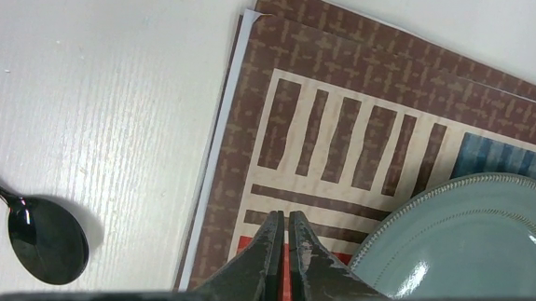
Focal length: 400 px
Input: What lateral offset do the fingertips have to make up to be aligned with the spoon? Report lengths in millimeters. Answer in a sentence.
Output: I need to move sideways to line up with the spoon, and the move is 136 millimetres to the left.
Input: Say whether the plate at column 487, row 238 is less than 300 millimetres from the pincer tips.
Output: yes
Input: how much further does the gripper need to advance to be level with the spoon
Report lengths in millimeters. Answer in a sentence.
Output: Ignoring sideways offset, the spoon is ahead of the fingertips along the approach axis by 36 millimetres.
